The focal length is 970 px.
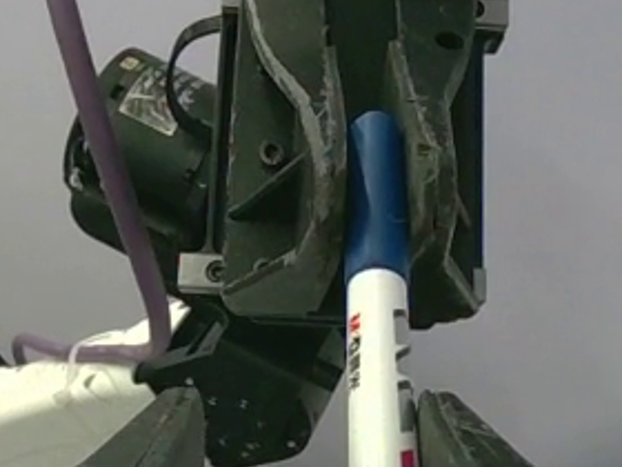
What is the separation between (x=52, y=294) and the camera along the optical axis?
77.5 centimetres

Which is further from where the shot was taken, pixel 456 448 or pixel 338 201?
pixel 338 201

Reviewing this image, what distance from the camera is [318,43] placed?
0.747 feet

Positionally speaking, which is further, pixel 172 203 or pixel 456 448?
pixel 172 203

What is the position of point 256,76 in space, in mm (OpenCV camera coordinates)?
(-14, -40, 252)

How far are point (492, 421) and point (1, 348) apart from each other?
41.2 centimetres

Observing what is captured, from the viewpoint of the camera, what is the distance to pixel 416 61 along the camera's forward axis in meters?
0.226

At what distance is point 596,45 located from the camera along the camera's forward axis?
0.688m

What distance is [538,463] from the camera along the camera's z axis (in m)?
0.812

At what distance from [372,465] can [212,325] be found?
0.243 m

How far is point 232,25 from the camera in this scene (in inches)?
10.51

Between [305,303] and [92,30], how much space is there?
539 millimetres

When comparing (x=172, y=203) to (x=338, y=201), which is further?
(x=172, y=203)

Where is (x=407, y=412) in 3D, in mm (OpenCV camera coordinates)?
(14, 27, 142)

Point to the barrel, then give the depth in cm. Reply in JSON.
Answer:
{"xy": [376, 425], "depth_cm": 13.8}

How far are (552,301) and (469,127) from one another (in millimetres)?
524

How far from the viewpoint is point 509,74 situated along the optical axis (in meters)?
0.700

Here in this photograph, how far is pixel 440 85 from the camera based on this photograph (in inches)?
8.55
